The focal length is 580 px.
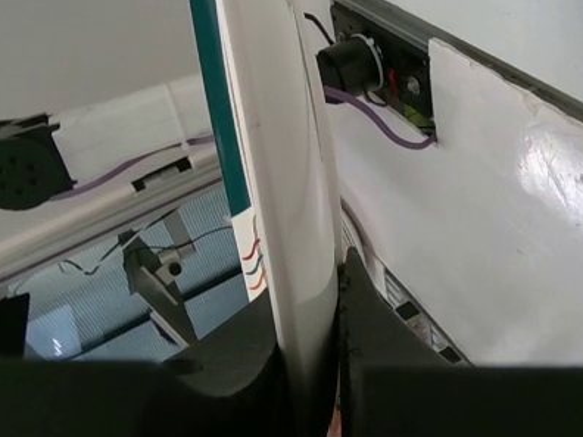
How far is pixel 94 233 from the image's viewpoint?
0.94 meters

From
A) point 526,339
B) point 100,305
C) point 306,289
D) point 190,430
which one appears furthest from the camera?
point 100,305

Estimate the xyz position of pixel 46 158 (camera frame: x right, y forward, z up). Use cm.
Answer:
(-20.5, 50.5, 5.1)

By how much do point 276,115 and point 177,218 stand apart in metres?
0.96

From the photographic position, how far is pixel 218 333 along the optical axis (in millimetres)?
92

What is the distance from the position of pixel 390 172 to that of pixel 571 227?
0.34m

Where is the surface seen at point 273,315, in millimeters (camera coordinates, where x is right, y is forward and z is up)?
(-3, 97, -16)

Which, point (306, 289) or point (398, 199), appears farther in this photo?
point (398, 199)

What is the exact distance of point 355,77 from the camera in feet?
1.98

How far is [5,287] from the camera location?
93.5cm

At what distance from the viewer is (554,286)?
513 mm

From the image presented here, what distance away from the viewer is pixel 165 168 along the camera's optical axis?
984 millimetres

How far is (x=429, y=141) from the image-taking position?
0.60 metres

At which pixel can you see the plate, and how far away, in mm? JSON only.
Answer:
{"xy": [249, 97], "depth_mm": 86}

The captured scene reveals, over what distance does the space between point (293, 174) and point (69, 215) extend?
35.56 inches

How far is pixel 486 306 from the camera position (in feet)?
2.23

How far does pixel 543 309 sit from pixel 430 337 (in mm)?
375

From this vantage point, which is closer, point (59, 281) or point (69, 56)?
point (69, 56)
